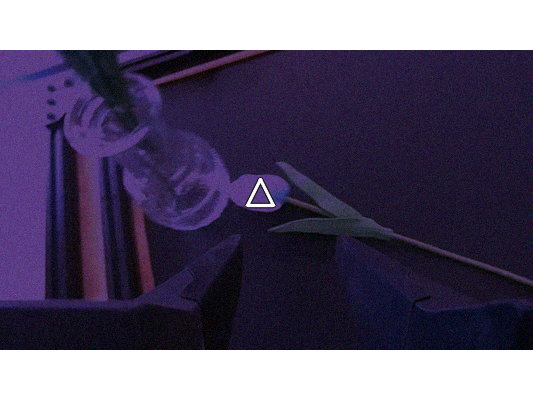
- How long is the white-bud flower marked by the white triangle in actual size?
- 5.1 cm.
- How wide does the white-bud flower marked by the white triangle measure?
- 3.3 cm.
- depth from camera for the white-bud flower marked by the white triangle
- 22.9 cm.
